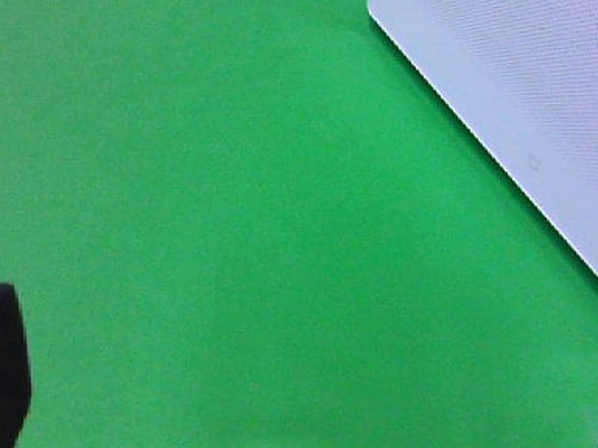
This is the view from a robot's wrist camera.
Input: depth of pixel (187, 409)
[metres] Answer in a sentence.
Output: In camera coordinates, pixel (187, 409) has a depth of 0.379 m.
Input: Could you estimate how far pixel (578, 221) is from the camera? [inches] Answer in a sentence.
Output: From the viewpoint of this photo, pixel (578, 221) is 16.3 in away.
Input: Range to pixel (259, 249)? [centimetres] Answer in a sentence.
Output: The camera is separated from pixel (259, 249) by 43.1 cm.
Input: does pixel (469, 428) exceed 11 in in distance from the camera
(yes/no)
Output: yes
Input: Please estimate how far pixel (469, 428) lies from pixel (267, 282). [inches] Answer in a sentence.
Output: The estimated distance from pixel (267, 282) to pixel (469, 428) is 4.9 in.
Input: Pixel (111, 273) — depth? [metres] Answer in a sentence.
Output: Pixel (111, 273) is at a depth of 0.422 m.
